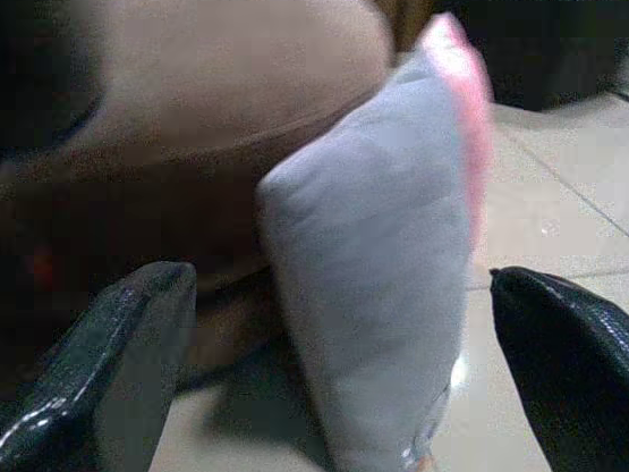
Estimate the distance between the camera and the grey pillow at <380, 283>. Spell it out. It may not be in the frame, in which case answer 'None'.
three hundred fifty-four millimetres
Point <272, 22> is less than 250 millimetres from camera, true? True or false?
false
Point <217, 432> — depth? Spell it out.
five hundred sixty millimetres
